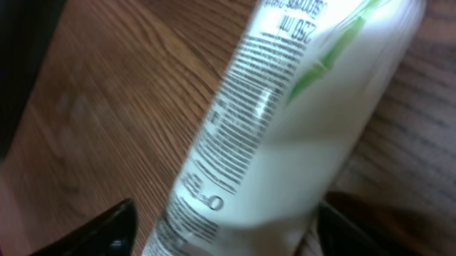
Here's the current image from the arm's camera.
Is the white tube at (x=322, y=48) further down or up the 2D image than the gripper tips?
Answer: Up
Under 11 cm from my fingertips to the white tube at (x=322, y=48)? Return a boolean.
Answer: True
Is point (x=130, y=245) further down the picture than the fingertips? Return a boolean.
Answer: True
